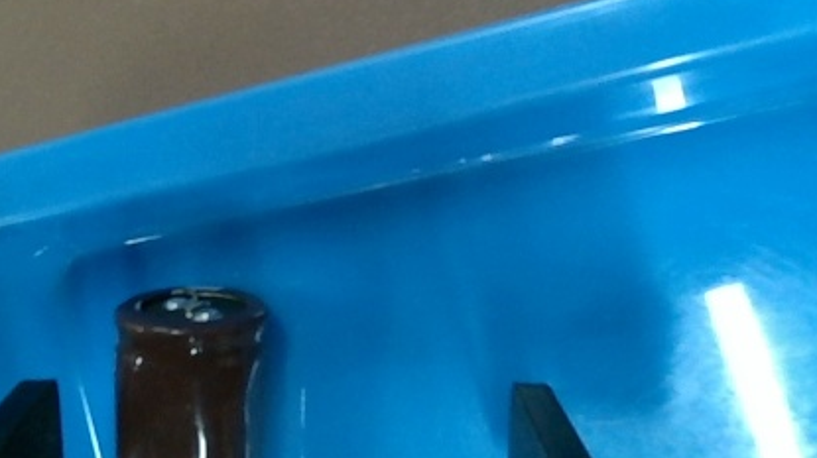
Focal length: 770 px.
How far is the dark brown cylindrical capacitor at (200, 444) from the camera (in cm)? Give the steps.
True size ≈ 2.5 cm
Edge pixels: (119, 444), (252, 444)
Size in the image = 252 − 119 = 133 px
Distance from the camera = focal length × true size ÷ size in the image = 770 × 2.5 ÷ 133 = 14.5 cm
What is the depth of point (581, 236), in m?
0.14
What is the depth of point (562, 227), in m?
0.15
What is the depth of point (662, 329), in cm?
14.3
